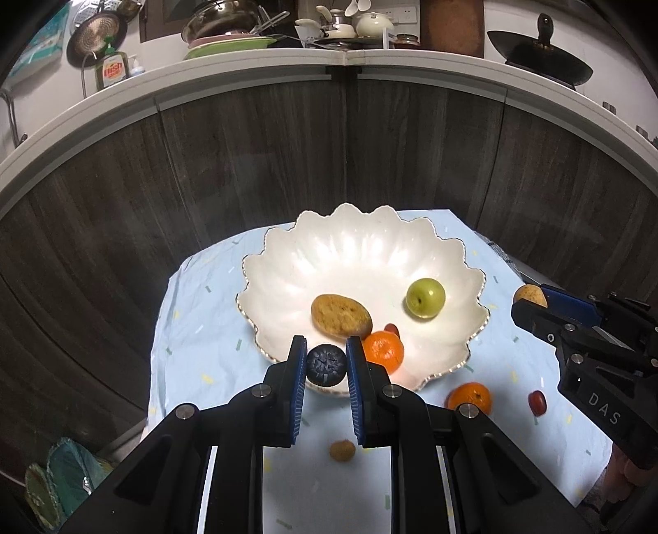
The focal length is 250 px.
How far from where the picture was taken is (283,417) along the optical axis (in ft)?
0.21

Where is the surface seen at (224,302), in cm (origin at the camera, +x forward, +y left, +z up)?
(32.7, 13.8, -3.4)

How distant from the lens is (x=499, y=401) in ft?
0.68

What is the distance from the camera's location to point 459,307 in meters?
0.27

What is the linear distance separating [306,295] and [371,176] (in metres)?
0.43

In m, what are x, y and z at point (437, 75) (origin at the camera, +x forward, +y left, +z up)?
(0.335, -0.219, 0.396)

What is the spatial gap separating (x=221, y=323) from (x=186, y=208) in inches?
9.60

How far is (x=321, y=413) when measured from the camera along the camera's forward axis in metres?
0.23

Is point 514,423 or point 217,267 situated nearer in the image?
point 514,423

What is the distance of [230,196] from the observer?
0.46 meters

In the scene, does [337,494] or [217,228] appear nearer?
[337,494]

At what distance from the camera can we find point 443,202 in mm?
508

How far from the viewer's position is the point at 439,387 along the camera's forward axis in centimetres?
23.5

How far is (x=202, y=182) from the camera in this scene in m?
0.40

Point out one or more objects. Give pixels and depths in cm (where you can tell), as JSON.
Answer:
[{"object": "green apple", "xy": [426, 297], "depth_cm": 26.9}, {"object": "white scalloped bowl", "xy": [288, 263], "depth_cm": 33.9}, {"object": "small brown fruit", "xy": [341, 450], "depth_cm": 18.4}, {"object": "small dark wrinkled fruit", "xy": [326, 364], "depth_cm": 10.3}, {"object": "small red fruit", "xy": [392, 329]}, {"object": "teal bag", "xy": [62, 481]}]

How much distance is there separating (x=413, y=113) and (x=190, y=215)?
1.635 feet

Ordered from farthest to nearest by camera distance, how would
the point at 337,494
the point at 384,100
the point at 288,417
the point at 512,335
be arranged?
the point at 384,100
the point at 512,335
the point at 337,494
the point at 288,417

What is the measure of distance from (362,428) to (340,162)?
677mm
